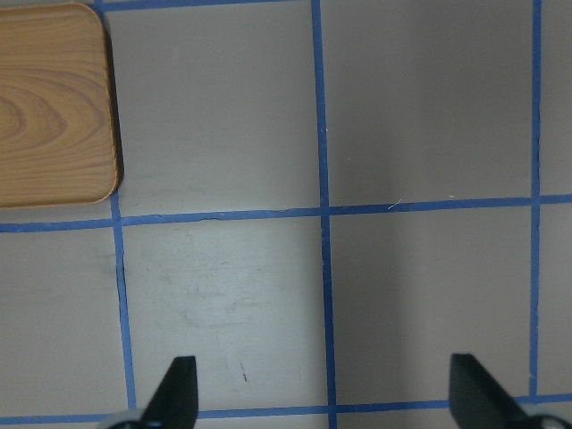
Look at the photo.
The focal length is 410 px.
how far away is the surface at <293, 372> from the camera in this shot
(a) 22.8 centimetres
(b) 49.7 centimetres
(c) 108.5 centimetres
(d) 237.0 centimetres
(b)
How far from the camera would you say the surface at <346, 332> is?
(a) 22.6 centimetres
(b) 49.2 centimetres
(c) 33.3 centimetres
(b)
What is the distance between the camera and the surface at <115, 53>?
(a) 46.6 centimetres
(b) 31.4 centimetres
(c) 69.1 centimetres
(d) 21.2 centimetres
(a)
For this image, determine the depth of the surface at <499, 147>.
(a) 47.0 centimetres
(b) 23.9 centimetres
(a)
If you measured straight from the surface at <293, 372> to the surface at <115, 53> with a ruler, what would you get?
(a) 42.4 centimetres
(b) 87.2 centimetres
(a)
